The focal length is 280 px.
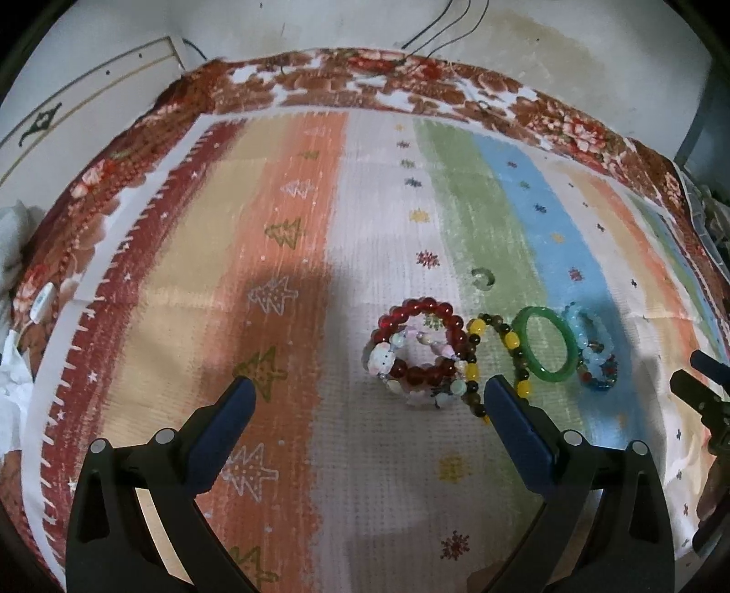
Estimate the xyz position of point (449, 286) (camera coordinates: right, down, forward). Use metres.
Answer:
(0.070, -0.013, 0.239)

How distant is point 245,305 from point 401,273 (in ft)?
0.437

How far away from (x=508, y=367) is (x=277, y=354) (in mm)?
177

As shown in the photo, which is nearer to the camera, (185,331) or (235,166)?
(185,331)

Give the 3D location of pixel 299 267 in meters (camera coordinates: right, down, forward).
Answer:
(-0.060, -0.028, 0.233)

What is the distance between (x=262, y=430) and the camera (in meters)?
0.156

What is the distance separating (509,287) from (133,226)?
0.436 meters

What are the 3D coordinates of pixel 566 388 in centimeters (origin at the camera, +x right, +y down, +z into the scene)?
(17.2, 7.7, 19.2)

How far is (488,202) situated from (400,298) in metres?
0.198

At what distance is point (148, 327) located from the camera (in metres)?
0.185

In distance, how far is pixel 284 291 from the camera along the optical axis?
21.9cm

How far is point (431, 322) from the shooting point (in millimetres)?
215

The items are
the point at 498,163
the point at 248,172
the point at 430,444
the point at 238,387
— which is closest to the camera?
the point at 238,387

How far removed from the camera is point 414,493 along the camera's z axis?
143mm

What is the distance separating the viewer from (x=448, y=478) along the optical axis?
0.150 metres

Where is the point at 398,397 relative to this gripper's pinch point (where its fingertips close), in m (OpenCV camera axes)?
(0.020, 0.030, 0.051)

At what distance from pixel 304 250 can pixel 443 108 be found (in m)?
0.521

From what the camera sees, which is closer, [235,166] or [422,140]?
[235,166]

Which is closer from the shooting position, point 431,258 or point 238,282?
point 238,282

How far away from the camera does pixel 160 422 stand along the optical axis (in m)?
0.144

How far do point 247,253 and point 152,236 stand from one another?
0.137m

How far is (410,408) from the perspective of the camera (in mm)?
177

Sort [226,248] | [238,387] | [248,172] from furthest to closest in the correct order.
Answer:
[248,172] → [226,248] → [238,387]

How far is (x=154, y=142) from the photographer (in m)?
0.359

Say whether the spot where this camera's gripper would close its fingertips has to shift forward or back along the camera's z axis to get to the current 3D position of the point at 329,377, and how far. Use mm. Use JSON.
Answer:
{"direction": "forward", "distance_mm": 54}

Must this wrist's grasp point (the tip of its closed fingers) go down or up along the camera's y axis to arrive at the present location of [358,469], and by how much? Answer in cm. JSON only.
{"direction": "down", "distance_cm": 6.9}

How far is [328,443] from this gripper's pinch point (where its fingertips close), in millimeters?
66
